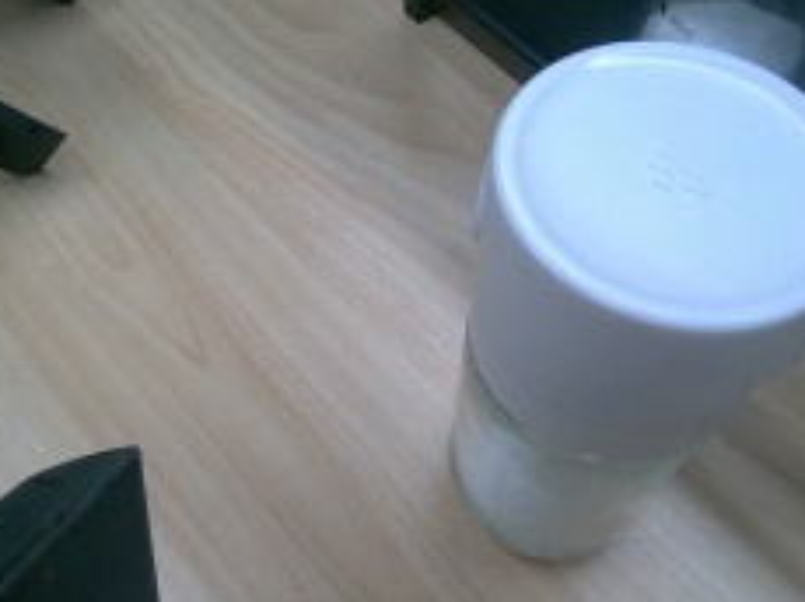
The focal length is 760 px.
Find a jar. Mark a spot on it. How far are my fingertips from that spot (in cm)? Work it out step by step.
Where the fingertips would meet: at (496, 460), depth ≈ 11.2 cm
Jar: at (649, 295), depth ≈ 12.0 cm
Forward = object depth - fingertip depth = 12.0 - 11.2 = 0.8 cm
Right of the fingertips ≈ 2.5 cm
Down from the fingertips ≈ -2.5 cm
Straight-line distance = √(forward² + right² + down²) = √(0.8² + 2.5² + (-2.5)²) = 3.6 cm
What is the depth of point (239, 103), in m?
0.311
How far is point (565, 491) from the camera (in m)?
0.180
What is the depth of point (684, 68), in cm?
14.2
